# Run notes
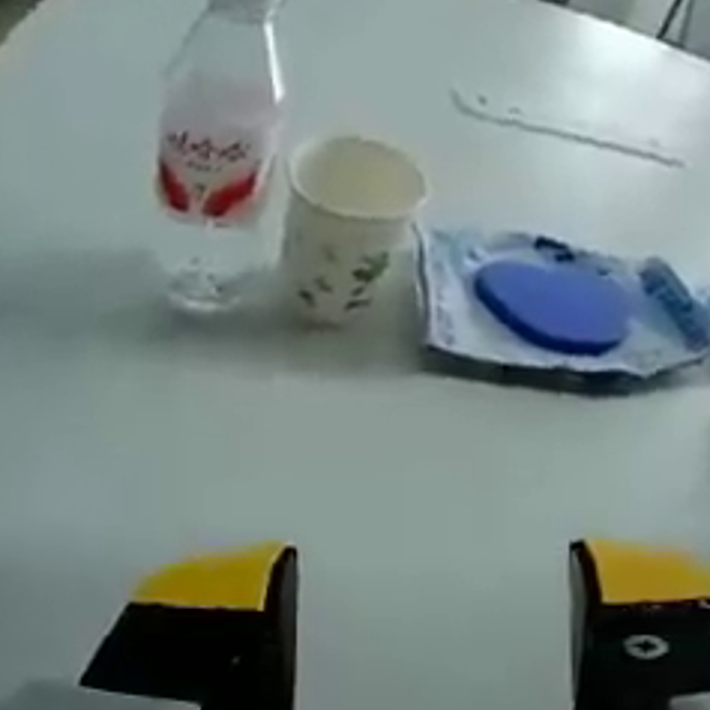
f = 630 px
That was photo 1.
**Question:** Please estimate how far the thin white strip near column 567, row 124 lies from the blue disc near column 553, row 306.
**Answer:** 342 mm.

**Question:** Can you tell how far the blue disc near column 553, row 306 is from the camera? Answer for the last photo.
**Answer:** 378 mm.

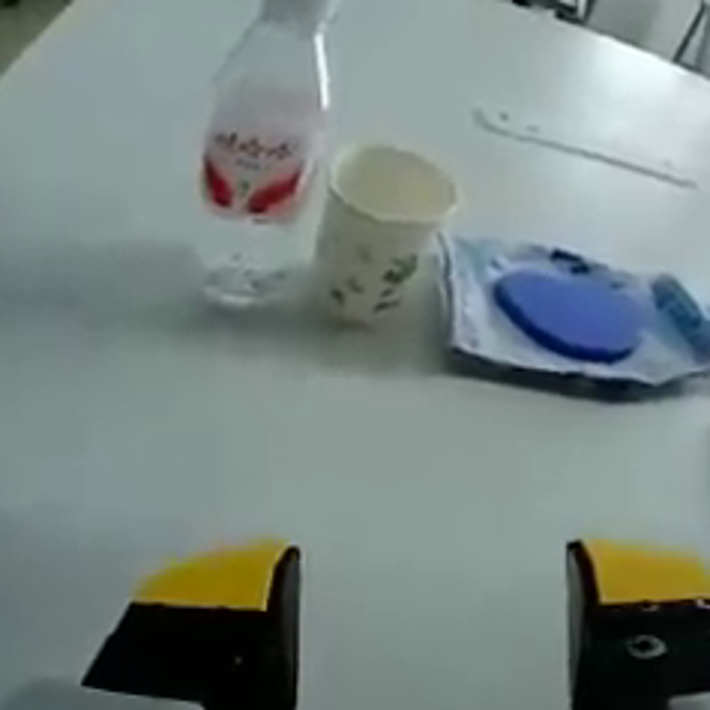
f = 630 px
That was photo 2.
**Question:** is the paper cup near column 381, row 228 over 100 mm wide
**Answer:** No.

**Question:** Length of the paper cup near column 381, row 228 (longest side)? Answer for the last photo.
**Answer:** 95 mm.

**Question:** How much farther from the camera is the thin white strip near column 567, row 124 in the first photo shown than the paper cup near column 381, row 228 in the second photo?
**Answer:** 367 mm.

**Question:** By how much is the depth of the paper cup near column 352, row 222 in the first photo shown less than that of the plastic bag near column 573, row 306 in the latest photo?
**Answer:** 126 mm.

